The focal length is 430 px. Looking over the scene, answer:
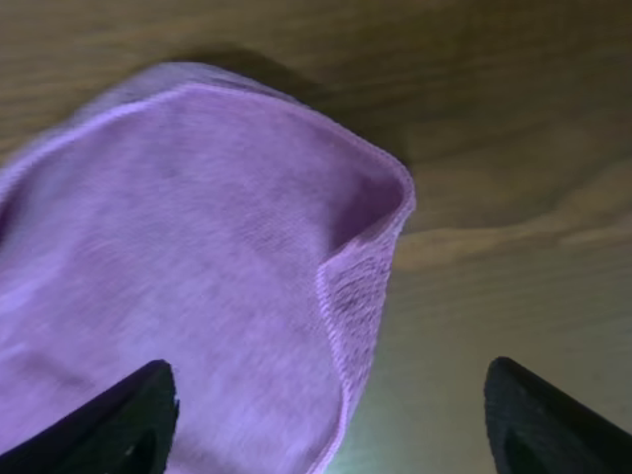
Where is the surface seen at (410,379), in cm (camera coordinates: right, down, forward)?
(4.3, 6.5, 19.4)

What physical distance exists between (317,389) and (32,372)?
12.7 cm

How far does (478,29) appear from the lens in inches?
7.33

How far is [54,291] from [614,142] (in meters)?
0.257

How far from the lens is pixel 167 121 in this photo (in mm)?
181

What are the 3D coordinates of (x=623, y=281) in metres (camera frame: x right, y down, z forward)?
(0.140, 0.020, 0.191)

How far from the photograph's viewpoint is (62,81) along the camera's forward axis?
0.618 ft

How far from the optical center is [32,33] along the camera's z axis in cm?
18.7

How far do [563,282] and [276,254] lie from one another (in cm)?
13.0

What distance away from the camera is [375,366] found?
0.194 meters

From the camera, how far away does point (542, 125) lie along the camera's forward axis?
0.617 feet

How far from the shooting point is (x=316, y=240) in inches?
7.53

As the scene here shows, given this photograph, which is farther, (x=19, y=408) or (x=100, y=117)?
(x=19, y=408)

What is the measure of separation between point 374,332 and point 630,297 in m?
0.118

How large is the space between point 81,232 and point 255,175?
79 mm

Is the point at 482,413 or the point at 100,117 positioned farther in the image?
the point at 482,413

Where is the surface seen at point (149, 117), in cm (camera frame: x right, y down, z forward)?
(-7.0, -5.0, 18.0)

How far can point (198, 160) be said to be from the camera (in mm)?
186

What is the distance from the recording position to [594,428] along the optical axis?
64 mm
